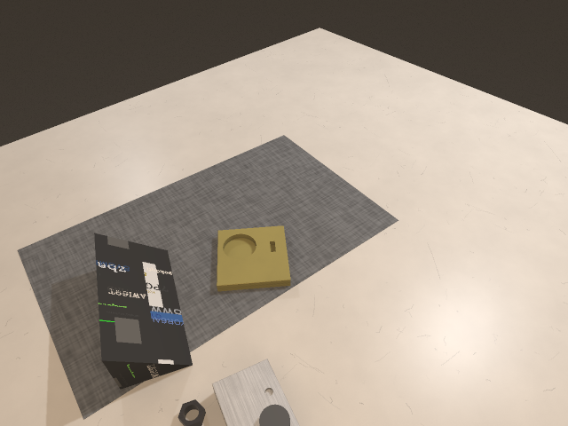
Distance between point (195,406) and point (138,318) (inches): 4
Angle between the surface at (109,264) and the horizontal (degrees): 40
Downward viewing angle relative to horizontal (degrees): 44
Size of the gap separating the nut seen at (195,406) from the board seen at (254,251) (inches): 5
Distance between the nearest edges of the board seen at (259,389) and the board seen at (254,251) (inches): 4
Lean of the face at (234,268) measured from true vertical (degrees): 90
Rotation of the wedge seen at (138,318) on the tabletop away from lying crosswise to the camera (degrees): 70
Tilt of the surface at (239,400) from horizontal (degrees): 0
